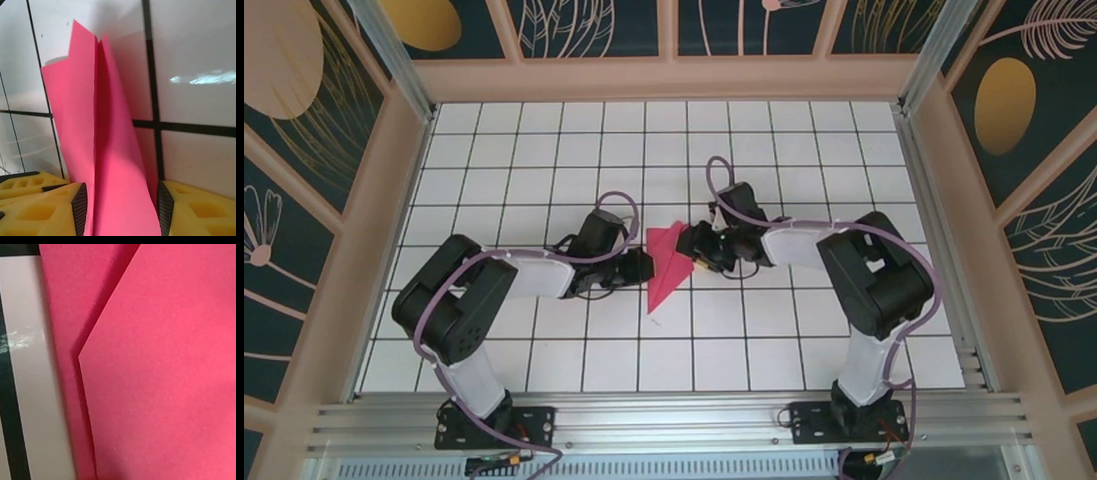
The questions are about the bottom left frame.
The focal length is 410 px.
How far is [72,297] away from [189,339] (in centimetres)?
3.3

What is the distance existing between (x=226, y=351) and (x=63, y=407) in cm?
4.8

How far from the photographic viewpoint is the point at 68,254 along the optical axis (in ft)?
0.279

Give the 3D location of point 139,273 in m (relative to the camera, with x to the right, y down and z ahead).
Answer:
(0.005, -0.020, 0.094)

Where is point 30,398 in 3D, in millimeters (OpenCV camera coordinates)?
(-18, 7, 84)

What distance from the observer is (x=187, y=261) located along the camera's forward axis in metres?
0.101

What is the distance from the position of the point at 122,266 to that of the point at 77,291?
0.041 feet

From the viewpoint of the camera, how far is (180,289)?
10.0 cm

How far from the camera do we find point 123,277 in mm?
91

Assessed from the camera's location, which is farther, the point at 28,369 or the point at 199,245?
the point at 199,245

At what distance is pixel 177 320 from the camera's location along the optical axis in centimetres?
10.0

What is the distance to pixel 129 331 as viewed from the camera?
0.303ft

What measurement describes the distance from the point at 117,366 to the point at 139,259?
2.5cm

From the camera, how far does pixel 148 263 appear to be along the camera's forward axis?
0.095 m

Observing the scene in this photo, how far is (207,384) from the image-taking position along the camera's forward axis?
106 mm

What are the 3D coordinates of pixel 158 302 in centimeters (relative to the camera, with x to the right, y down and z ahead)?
(1.0, -1.4, 9.6)

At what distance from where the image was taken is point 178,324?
100 millimetres

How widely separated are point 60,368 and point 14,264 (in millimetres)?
23

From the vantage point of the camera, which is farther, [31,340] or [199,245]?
[199,245]
